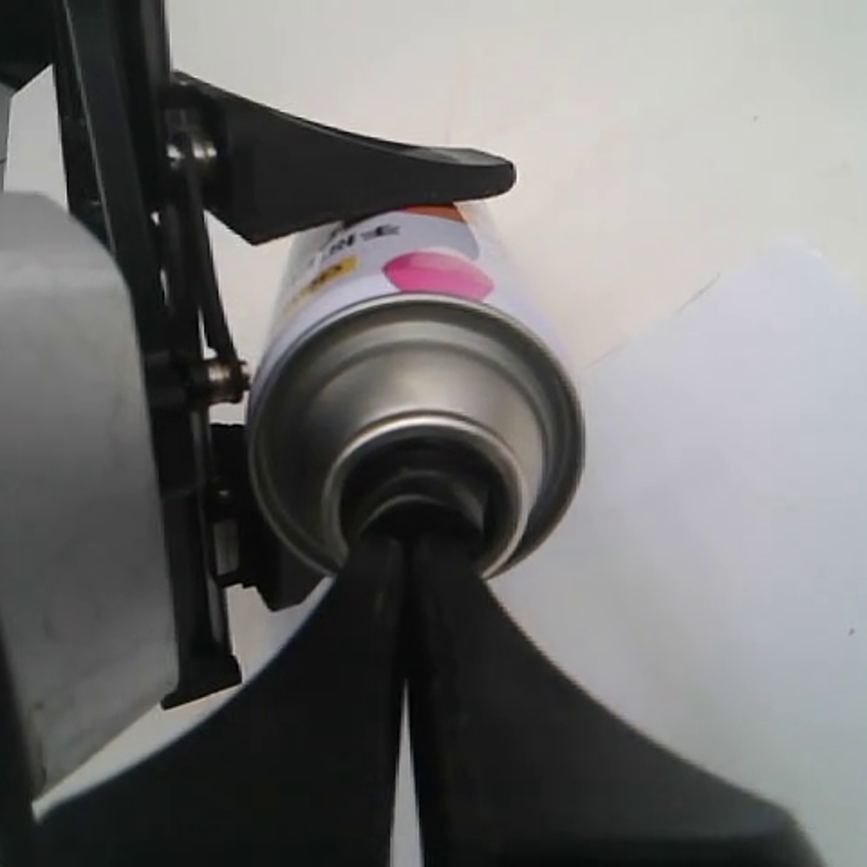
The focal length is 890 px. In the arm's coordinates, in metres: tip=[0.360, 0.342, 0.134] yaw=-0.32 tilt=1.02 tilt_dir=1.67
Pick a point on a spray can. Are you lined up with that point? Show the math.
Spray can: at (432, 371)
Going straight down, the gripper lands at: (705, 783)
Error right in the picture: about 0.007 m (as if seen from straight overhead; perspective puts the point's pixel left of the landing spot)
Error up in the picture: about 0.039 m
Picture right, in the arm's axes = (cos(yaw), sin(yaw)) = (cos(-0.32), sin(-0.32)) = (0.949, -0.315)
Picture up, in the arm's axes = (-sin(yaw), cos(yaw)) = (0.315, 0.949)
Move = error right * picture right + error up * picture up = 0.007 * (0.949, -0.315) + 0.039 * (0.315, 0.949) = (0.019, 0.035) m
Target = tip + move = (0.360, 0.342) + (0.019, 0.035) = (0.379, 0.377) m
Distance to move = sqrt(0.019^2 + 0.035^2) = 0.040 m
Lined up (within 0.02 m)? 0.040 >= 0.02, so no
